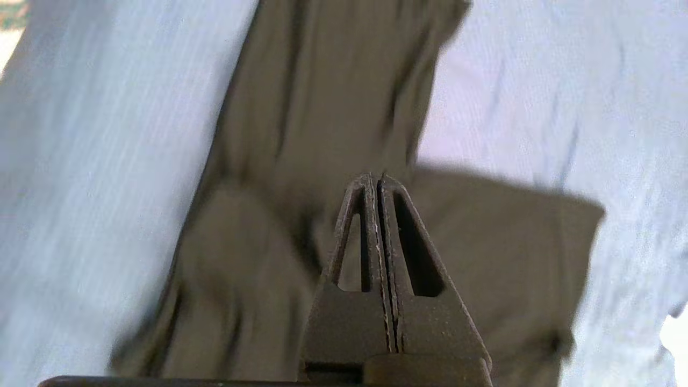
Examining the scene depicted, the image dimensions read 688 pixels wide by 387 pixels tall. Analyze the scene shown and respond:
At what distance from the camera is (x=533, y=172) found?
443mm

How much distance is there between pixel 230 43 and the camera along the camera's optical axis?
25.8cm

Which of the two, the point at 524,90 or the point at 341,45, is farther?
the point at 524,90

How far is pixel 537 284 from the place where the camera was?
470 millimetres

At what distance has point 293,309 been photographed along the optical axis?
0.957 feet

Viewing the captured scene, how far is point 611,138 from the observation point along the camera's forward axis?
51.2 centimetres

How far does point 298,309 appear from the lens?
0.294 m

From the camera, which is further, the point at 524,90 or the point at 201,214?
the point at 524,90

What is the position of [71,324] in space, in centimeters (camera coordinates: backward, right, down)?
(-23.6, -18.6, 8.6)

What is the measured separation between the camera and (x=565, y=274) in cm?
50.0

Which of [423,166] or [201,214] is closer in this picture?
[201,214]

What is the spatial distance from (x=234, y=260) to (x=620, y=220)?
59.9cm

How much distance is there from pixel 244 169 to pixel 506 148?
0.307 metres

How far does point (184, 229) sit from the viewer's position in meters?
0.257

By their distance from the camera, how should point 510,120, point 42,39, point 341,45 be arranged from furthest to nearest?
point 510,120 > point 341,45 > point 42,39

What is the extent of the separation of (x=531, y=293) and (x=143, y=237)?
1.512 ft

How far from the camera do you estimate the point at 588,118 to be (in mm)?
480

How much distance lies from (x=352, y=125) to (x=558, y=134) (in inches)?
12.23

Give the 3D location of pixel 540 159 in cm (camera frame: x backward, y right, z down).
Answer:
(-44.6, 25.2, -5.0)

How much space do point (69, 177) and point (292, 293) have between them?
6.95 inches

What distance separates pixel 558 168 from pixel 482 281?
18.9cm

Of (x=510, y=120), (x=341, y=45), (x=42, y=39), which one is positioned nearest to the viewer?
(x=42, y=39)

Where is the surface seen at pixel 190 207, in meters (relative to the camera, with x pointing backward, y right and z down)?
(-0.257, -0.114, 0.007)
